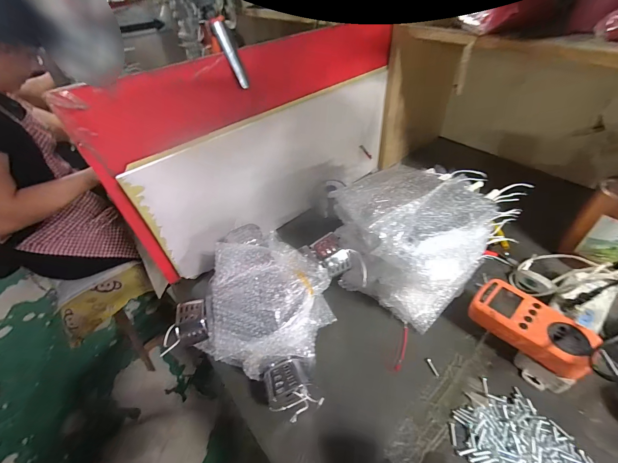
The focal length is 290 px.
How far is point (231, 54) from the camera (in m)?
0.41
